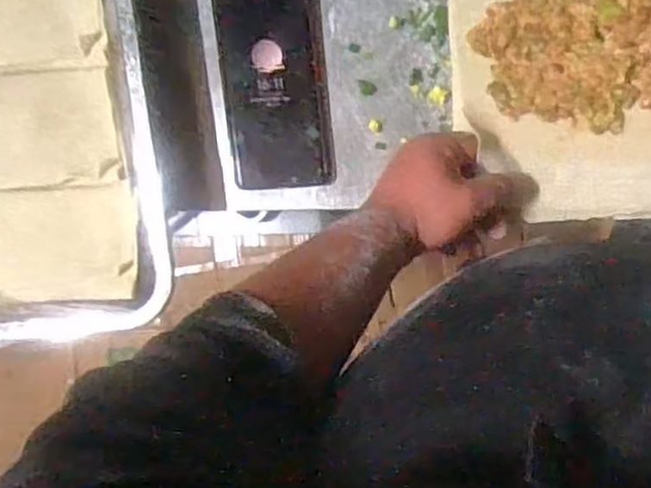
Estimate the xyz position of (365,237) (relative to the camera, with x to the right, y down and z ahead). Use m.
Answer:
(0.030, -0.003, 0.434)

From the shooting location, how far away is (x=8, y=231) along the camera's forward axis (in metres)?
0.611

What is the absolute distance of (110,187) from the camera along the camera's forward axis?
0.587 meters

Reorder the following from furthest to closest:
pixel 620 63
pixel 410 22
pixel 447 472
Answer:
1. pixel 410 22
2. pixel 620 63
3. pixel 447 472

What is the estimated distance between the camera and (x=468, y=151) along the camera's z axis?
49.6 centimetres

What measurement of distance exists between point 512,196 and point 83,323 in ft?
1.143

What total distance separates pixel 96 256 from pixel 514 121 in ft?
1.151

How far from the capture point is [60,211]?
0.601 metres

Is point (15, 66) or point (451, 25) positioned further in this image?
point (15, 66)

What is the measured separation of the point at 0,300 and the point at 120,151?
0.146m

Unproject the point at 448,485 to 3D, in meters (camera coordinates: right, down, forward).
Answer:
(0.068, 0.134, 0.344)

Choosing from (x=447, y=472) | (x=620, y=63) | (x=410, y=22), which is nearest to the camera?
(x=447, y=472)

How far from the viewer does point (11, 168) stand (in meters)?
0.611

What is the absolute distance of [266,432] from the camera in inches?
12.95

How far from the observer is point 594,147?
19.86 inches

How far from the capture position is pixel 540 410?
0.364 m

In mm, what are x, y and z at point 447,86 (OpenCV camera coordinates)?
(104, -127, 539)

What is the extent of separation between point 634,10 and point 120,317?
464 millimetres

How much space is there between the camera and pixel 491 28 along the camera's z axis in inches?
20.17

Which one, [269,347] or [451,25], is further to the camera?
[451,25]

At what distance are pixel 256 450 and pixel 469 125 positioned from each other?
0.319 metres

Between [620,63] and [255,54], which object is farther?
[255,54]

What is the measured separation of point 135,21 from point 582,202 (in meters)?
0.367
